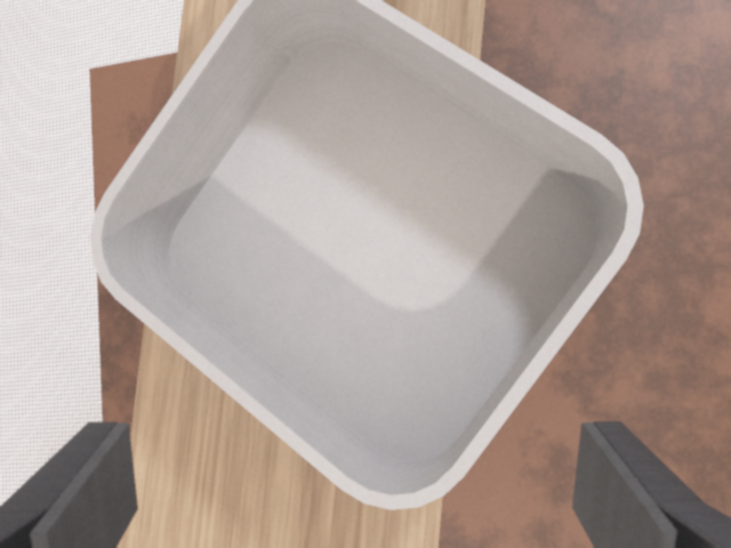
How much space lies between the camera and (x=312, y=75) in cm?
44.2

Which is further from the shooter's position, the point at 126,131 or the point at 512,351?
the point at 126,131

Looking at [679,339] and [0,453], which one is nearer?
[679,339]

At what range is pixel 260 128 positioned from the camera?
0.446 meters

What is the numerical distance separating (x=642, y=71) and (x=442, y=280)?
196 mm

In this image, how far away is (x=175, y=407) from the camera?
0.444 metres

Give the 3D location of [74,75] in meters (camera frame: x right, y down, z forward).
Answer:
(-0.629, -0.429, 1.267)

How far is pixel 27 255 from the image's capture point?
1.252m

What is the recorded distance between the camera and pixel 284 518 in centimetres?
42.0

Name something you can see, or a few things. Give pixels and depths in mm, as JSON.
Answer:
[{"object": "bin", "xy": [364, 238], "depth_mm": 423}]

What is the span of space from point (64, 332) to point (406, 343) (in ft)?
3.421

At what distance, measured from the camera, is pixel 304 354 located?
1.393ft

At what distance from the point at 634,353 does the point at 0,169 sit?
1358 mm

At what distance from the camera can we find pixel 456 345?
1.325 ft

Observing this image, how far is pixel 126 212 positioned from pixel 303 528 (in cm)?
25.1

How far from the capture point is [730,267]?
377 millimetres

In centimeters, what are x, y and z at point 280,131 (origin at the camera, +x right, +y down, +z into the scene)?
(-6.4, -10.8, 44.3)

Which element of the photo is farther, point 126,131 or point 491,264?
point 126,131
